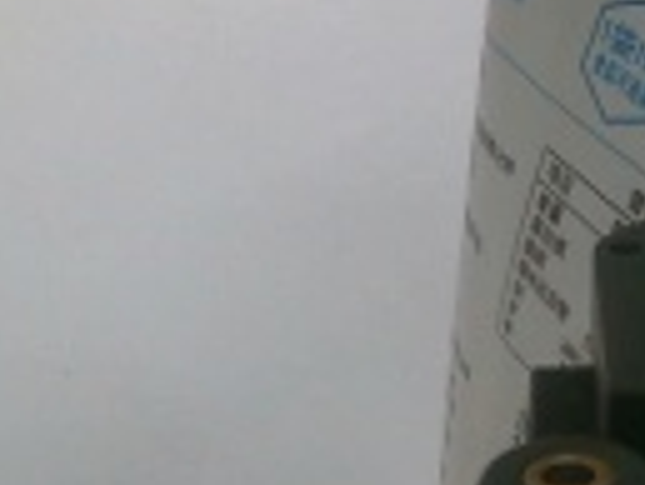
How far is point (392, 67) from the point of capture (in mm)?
330

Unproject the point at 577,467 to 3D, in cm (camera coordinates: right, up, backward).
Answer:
(1.9, -1.7, -7.8)

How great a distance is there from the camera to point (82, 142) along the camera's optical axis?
310 millimetres

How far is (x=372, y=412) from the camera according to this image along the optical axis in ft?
0.782

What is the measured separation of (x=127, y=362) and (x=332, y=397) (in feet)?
0.148

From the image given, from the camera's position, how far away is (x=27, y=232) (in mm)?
285

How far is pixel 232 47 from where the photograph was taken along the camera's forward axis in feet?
1.116

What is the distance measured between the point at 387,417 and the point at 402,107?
0.362ft

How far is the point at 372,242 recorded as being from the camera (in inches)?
10.89

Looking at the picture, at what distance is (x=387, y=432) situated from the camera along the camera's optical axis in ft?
0.769

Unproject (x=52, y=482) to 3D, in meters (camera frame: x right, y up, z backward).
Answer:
(-0.051, -0.048, -0.232)

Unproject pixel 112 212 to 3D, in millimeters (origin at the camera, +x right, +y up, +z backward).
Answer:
(-48, 7, -289)

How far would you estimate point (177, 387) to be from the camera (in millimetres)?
247

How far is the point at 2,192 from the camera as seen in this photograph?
297 mm

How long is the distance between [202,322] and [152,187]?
0.050 meters
